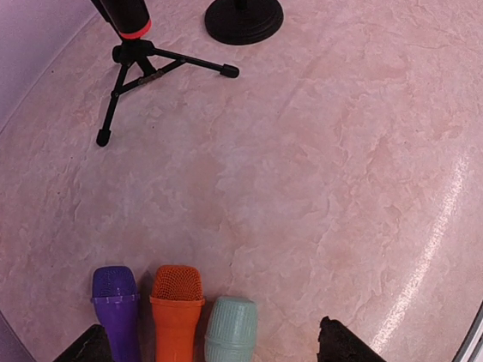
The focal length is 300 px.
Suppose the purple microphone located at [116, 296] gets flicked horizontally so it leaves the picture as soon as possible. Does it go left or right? Left
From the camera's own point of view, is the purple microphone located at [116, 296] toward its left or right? Left
